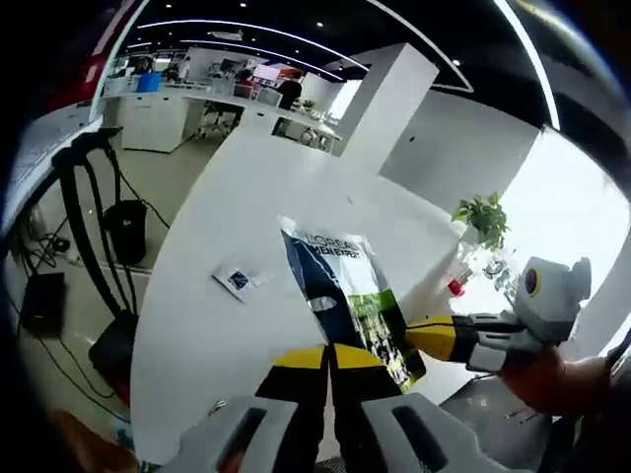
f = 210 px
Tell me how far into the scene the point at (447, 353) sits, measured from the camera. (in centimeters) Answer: 13.9 cm
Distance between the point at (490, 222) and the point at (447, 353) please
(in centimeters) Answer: 115.3 cm
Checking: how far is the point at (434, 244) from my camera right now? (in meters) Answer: 0.738 m
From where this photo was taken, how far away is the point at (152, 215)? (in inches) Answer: 42.5 in
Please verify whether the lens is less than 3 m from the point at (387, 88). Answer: yes
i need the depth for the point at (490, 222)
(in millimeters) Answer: 902 mm
